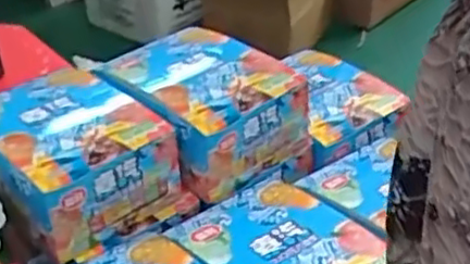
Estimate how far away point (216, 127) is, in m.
0.769
